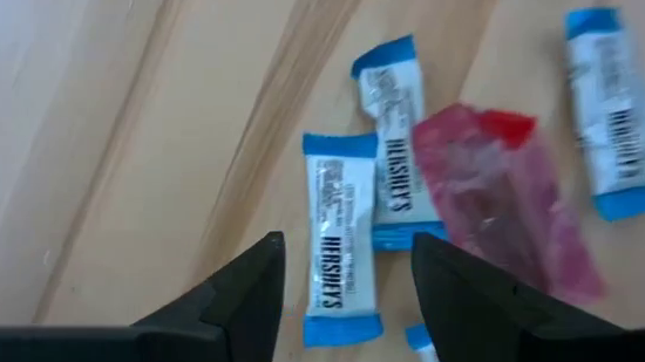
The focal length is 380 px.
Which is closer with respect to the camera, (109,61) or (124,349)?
(124,349)

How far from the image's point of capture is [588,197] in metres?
0.179

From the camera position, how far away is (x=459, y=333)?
0.079 meters

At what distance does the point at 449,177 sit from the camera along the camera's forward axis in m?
0.172

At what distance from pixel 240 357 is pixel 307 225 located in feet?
0.355

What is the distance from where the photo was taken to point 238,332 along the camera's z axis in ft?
0.207

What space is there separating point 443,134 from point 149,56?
0.137 m

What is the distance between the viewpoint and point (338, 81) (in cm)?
17.3

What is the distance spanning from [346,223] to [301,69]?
0.072 m

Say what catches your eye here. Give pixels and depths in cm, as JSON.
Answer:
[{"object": "red packet", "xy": [504, 196], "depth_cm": 17.3}]

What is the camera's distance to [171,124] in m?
0.169

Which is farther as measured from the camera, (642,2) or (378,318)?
(642,2)

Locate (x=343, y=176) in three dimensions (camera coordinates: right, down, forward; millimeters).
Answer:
(9, -2, 163)

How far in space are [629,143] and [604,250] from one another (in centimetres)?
5.1

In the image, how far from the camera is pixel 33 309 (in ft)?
0.546

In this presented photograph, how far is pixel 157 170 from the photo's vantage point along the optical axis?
169 mm

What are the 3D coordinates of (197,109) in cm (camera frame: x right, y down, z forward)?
(-5.6, -3.2, 17.0)

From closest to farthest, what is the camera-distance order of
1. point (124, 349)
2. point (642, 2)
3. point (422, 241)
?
point (124, 349)
point (422, 241)
point (642, 2)
